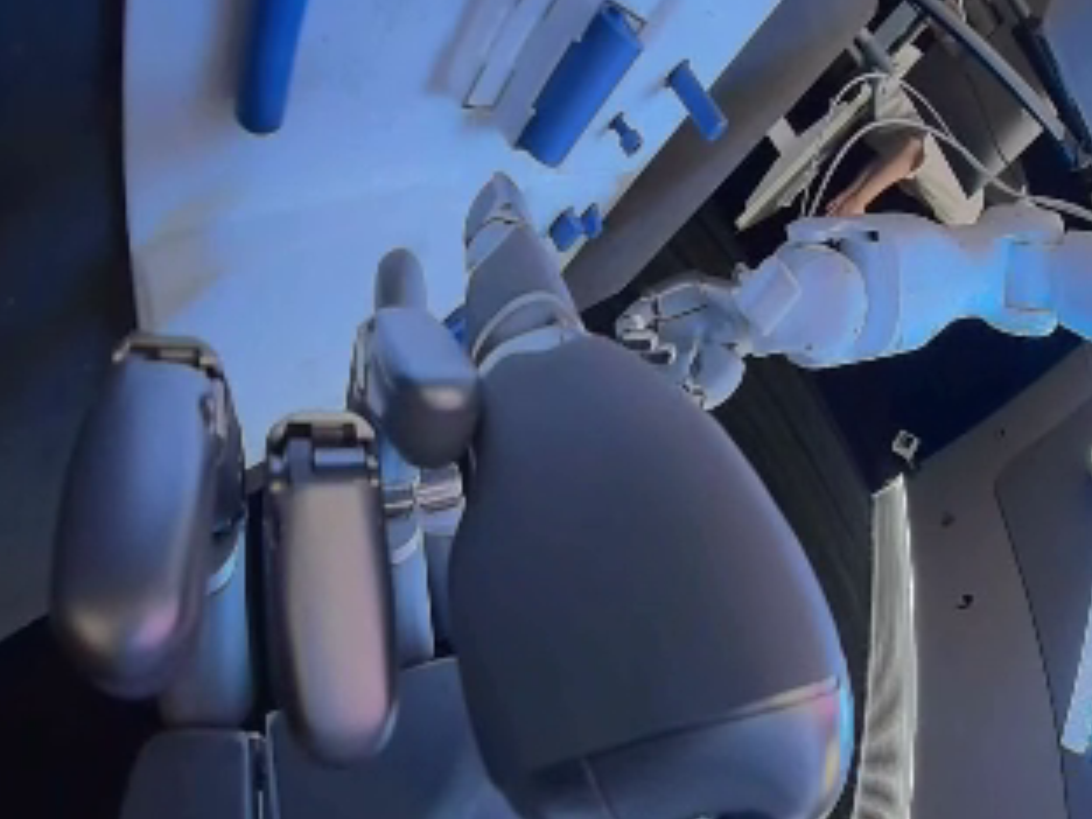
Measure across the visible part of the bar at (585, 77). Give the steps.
Physical size ~ 6.1 cm
Edge pixels: (532, 152), (630, 15)
Size in the image = sqrt((630 - 532)**2 + (152 - 15)**2) = 168 px
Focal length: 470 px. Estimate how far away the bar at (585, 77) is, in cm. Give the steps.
Distance = focal length * physical size / size in the image = 470 * 6.1 / 168 = 17.1 cm
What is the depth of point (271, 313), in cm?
20.4
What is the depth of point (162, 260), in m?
0.134
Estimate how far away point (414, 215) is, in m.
0.226
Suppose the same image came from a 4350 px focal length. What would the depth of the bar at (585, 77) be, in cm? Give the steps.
Distance = focal length * physical size / size in the image = 4350 * 6.1 / 168 = 157.9 cm
